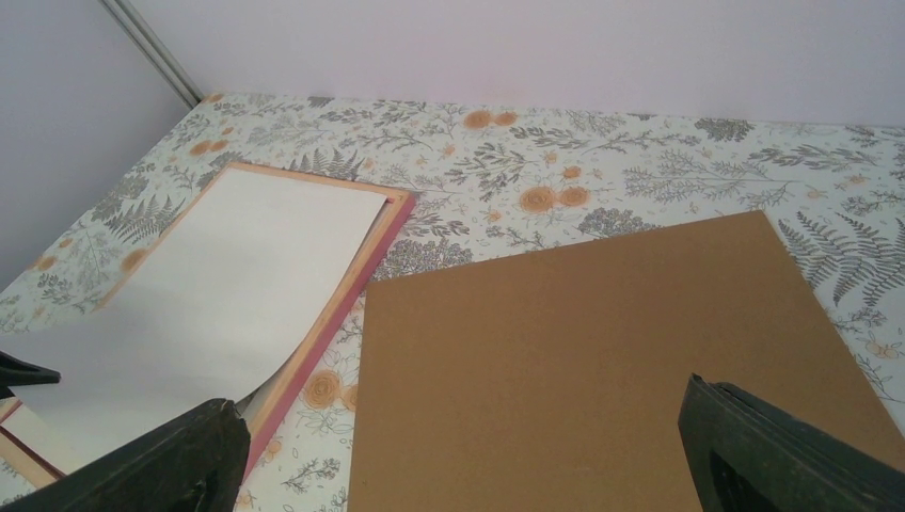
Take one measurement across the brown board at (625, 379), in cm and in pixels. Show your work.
Actual size ≈ 40.5 cm
Edge pixels: (355, 430), (841, 340)
Size in pixels = √((841 - 355)² + (430 - 340)²) = 494 px
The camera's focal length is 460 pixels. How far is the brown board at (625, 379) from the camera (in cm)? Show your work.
Depth = focal length × actual size / size in pixels = 460 × 40.5 / 494 = 37.7 cm
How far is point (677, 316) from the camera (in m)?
0.397
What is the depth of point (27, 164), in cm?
72.2
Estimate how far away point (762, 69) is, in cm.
46.5
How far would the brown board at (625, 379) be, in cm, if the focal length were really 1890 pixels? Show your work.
Depth = focal length × actual size / size in pixels = 1890 × 40.5 / 494 = 154.9 cm
